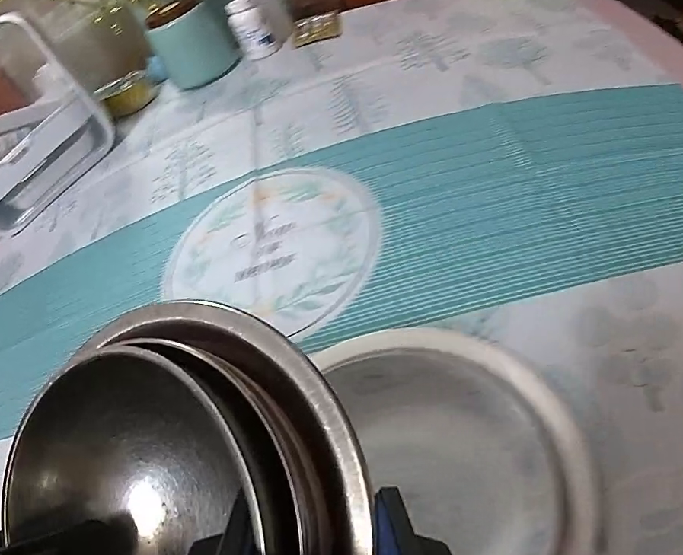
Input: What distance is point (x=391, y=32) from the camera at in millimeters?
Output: approximately 591mm
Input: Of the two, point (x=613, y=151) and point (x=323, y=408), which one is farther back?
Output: point (x=613, y=151)
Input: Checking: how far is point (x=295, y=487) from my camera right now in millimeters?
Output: approximately 101mm
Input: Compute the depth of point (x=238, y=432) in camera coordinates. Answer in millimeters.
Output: approximately 104mm
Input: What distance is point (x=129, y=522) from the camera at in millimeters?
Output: approximately 127mm
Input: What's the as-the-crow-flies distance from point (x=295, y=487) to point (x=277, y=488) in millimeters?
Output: approximately 5mm
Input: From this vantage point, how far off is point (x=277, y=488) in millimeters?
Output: approximately 102mm
